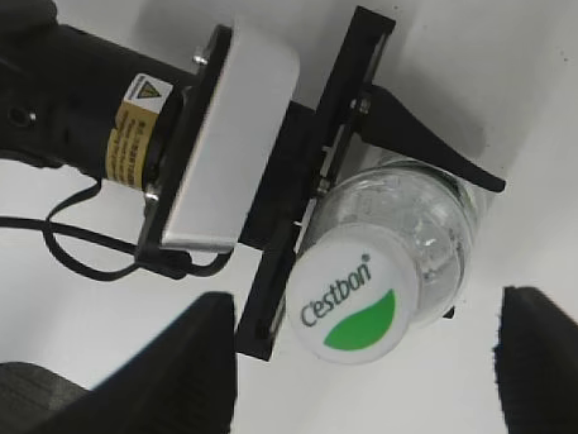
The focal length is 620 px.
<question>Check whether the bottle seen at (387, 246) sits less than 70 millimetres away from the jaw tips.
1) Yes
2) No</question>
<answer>1</answer>
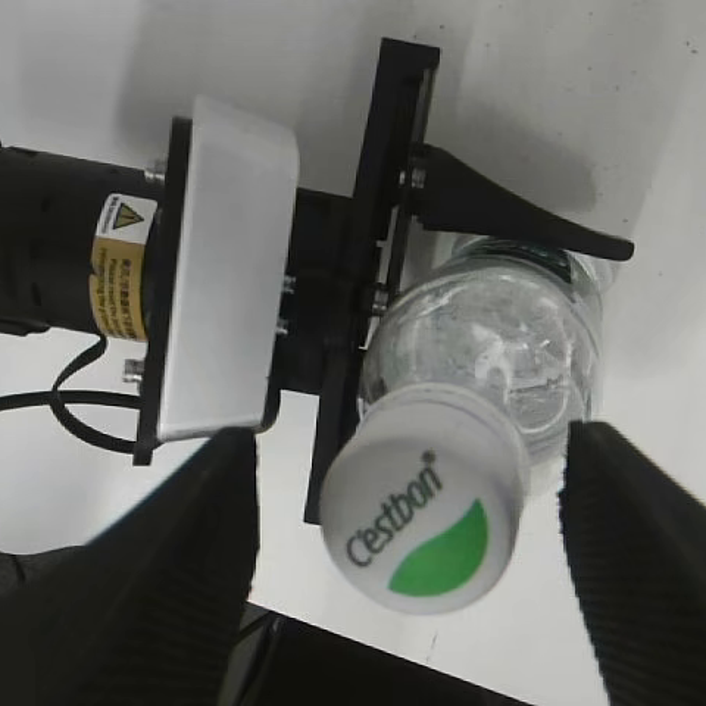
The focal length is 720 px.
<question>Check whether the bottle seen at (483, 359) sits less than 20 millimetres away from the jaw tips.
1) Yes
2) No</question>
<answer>2</answer>
